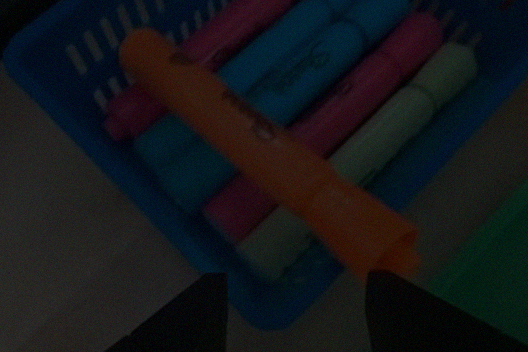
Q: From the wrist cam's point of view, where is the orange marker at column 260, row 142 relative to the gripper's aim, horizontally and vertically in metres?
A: Move 0.009 m to the left and 0.025 m up.
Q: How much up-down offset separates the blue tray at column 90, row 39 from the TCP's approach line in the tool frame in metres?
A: Roughly 0.051 m up.
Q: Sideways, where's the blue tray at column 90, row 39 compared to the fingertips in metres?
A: Something like 0.065 m to the left.
